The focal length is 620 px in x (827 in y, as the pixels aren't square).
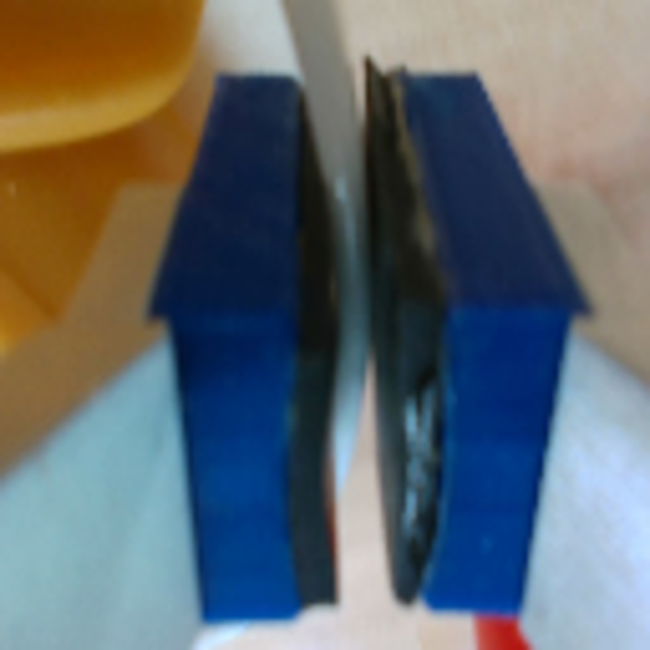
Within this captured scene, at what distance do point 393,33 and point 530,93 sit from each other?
0.124 feet

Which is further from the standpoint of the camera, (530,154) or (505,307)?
(530,154)

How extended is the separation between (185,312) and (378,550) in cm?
22.7

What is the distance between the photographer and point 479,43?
0.480 feet

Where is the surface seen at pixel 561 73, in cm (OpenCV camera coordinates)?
(5.7, -4.5, 15.3)

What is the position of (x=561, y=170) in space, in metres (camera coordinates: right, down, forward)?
(0.063, -0.031, 0.168)

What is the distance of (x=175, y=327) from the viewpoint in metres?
0.061

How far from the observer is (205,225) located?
0.071m

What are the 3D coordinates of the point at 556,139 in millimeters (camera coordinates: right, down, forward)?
(59, -35, 163)

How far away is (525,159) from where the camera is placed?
0.166 metres

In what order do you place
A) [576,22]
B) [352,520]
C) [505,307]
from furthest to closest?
1. [352,520]
2. [576,22]
3. [505,307]

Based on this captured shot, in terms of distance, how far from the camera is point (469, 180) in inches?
2.96

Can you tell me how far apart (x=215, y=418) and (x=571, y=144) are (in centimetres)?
13.1

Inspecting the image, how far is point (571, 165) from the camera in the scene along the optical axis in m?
0.168

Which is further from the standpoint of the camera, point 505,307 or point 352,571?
point 352,571

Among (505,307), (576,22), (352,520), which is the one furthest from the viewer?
(352,520)

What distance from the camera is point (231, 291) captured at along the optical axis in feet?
0.207

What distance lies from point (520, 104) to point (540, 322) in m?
0.108

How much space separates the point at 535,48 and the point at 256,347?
0.115 metres

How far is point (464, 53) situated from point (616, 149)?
50 millimetres

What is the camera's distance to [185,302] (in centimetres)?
6.2

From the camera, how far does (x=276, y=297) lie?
0.063 metres

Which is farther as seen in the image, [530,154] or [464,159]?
[530,154]
